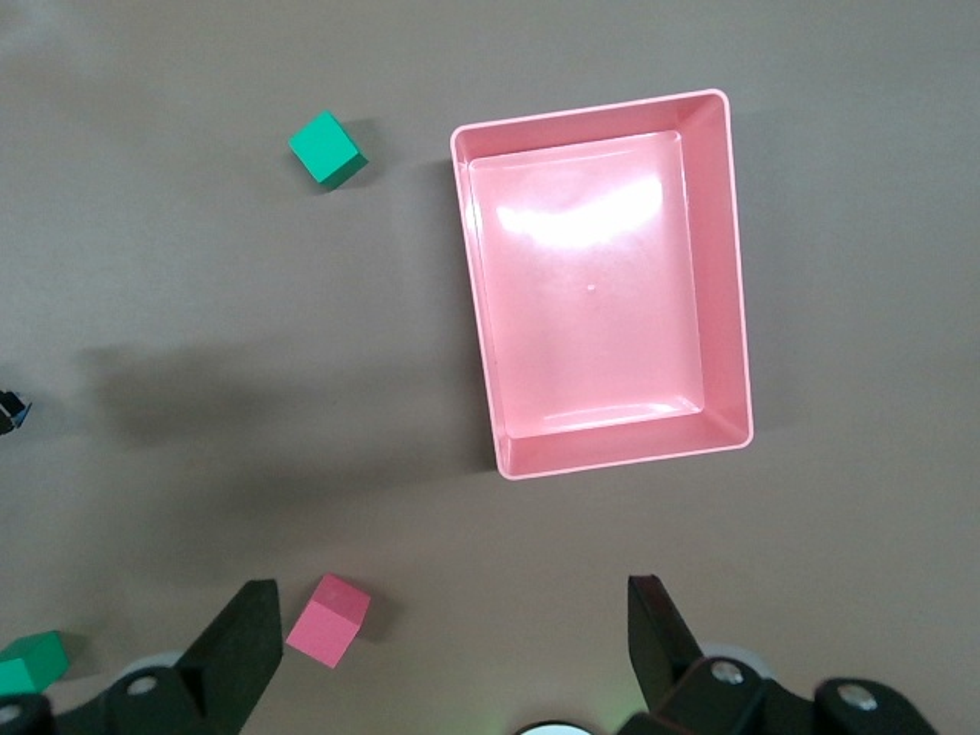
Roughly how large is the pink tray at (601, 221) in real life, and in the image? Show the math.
Physical size ≈ 32.8 cm
Edge pixels: (587, 109), (637, 459)
Apparent size = √((637 − 587)² + (459 − 109)²) = 354 px
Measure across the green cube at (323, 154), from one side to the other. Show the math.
Physical size ≈ 5.1 cm
Edge pixels: (306, 168), (348, 135)
Apparent size = √((348 − 306)² + (168 − 135)²) = 53 px
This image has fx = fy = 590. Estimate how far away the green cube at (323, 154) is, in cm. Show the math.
Distance = focal length × physical size ÷ apparent size = 590 × 5.1 ÷ 53 = 56.8 cm
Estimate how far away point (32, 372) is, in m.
0.644
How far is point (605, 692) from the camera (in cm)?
71.2
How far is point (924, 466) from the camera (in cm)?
66.1
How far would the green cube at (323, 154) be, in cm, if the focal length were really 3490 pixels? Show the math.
Distance = focal length × physical size ÷ apparent size = 3490 × 5.1 ÷ 53 = 335.8 cm
